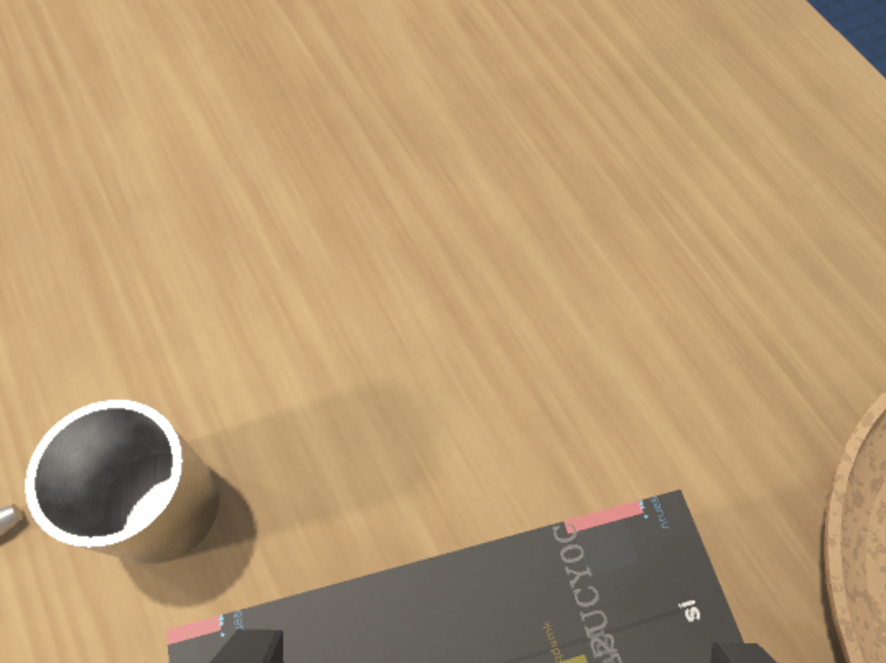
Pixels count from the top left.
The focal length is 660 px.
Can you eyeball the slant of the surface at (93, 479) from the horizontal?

88°

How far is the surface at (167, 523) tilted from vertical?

1°

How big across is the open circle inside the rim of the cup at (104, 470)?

4.1 cm

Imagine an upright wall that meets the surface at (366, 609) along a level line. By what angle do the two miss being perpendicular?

0°

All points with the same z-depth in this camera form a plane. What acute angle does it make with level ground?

27°

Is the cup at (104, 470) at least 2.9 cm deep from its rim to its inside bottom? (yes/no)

yes

